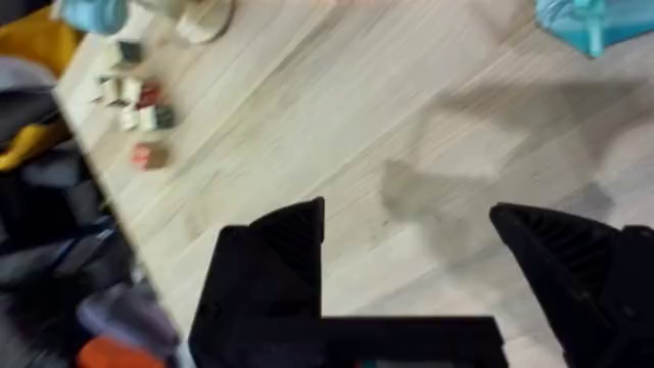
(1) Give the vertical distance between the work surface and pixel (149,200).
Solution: Its height is 0.000 metres.
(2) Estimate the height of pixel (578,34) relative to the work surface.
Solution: Its height is 0.016 metres.
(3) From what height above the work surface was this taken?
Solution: The camera is at 0.368 metres.
